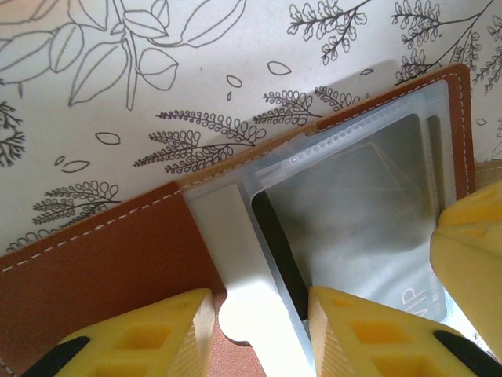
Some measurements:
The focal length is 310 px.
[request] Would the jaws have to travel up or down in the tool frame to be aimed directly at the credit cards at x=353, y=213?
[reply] The gripper should go up.
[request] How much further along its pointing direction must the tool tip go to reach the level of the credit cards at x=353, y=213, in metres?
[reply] About 0.013 m along the axis.
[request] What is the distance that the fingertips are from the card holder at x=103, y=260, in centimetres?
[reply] Approximately 4.6 cm.
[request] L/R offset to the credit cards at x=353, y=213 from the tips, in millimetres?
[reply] 29 mm right.
